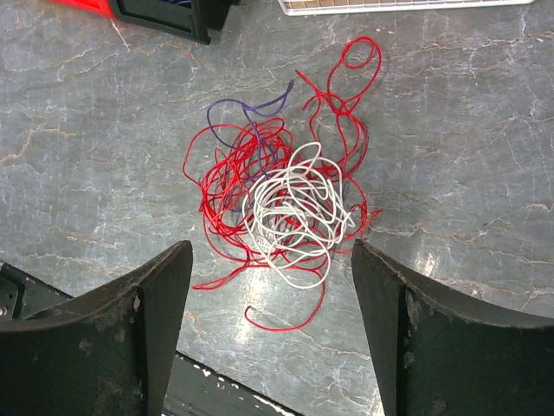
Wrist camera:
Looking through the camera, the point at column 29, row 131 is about 16.7 in away.
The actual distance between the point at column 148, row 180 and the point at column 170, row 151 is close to 1.6 in.
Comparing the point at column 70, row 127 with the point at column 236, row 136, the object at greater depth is the point at column 70, row 127.
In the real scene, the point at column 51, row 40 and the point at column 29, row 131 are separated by 4.6 in, point to point.
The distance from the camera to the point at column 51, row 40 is 16.5 in.
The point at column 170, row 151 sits 13.9 in from the camera.
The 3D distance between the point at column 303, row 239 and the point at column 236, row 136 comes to 4.7 in.
